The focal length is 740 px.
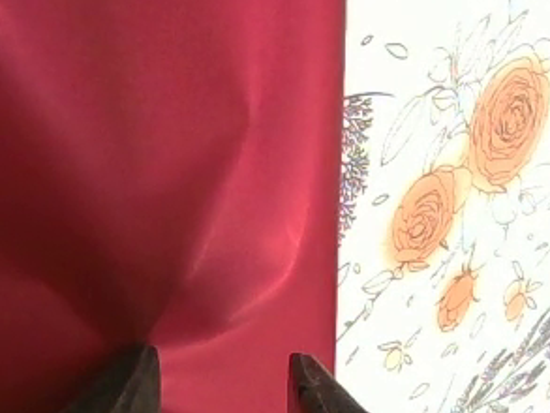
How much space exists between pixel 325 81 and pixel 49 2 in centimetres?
6.8

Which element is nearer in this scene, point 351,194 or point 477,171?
point 351,194

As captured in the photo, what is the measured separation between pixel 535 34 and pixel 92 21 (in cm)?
14.5

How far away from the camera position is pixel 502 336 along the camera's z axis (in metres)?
0.262

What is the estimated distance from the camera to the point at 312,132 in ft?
0.540

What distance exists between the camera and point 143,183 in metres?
0.134

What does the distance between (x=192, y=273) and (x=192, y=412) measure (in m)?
0.035

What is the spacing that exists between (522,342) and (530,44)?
0.113 meters

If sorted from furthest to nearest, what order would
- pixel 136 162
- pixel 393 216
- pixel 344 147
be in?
pixel 393 216
pixel 344 147
pixel 136 162

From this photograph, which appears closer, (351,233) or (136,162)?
(136,162)

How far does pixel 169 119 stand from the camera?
13.5 cm

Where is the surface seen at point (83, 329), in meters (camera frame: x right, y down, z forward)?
(-0.036, 0.023, 0.135)

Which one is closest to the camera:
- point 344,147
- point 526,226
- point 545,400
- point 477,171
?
point 344,147

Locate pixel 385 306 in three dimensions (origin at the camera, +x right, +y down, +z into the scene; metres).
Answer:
(0.031, 0.029, 0.211)

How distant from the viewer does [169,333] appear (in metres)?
0.151

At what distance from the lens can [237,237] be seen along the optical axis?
0.154 metres

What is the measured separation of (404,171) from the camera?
0.197 metres

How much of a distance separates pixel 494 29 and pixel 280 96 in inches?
3.15

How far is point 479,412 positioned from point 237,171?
0.167m

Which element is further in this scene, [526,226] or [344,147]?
[526,226]

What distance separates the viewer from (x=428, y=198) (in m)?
0.208

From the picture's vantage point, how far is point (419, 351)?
0.229 m

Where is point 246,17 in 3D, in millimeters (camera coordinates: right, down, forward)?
(-6, -35, 142)
